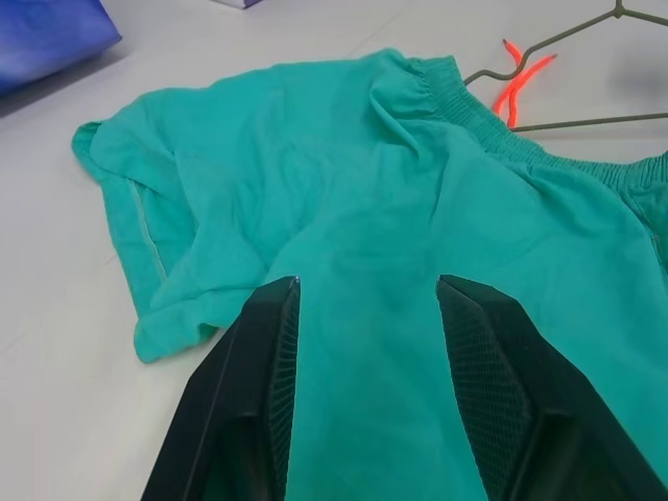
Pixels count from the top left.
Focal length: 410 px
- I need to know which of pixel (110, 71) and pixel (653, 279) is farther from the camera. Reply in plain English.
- Of pixel (110, 71) and pixel (653, 279), the camera is farther from pixel (110, 71).
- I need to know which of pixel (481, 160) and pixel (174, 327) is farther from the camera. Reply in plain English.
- Of pixel (481, 160) and pixel (174, 327), the camera is farther from pixel (481, 160).
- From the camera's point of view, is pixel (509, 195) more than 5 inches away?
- Yes.
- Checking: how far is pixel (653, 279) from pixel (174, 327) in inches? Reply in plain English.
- The estimated distance from pixel (174, 327) to pixel (653, 279) is 10 inches.
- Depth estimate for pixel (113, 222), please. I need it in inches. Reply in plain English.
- The distance between the lens and pixel (113, 222) is 10 inches.
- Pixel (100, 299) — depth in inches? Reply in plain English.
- The camera is separated from pixel (100, 299) by 9 inches.
